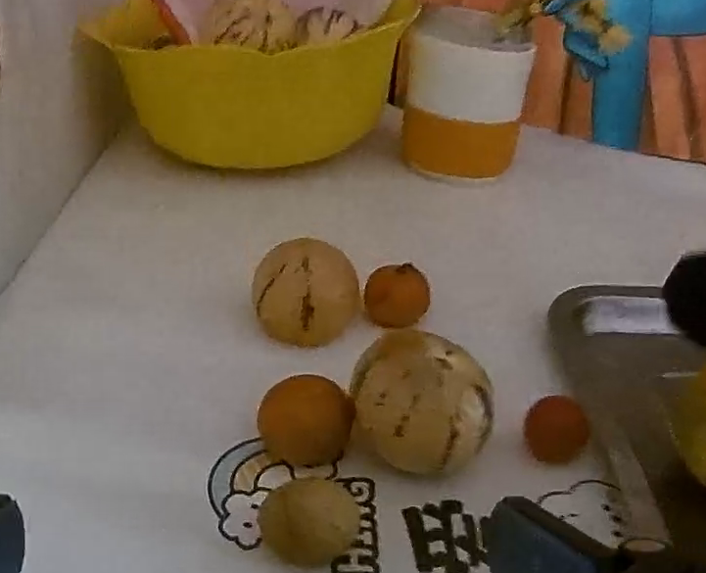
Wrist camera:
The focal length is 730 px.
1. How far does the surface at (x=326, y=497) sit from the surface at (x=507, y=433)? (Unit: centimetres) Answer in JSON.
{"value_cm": 9.3}
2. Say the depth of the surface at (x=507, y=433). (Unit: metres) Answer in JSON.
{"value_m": 0.270}
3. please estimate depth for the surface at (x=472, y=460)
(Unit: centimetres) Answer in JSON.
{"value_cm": 25.5}
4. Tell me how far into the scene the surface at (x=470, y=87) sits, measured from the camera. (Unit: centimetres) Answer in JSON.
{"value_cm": 43.1}
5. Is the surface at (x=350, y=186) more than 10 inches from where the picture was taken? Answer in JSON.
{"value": true}
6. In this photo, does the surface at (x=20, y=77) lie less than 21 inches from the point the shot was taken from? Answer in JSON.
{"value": true}
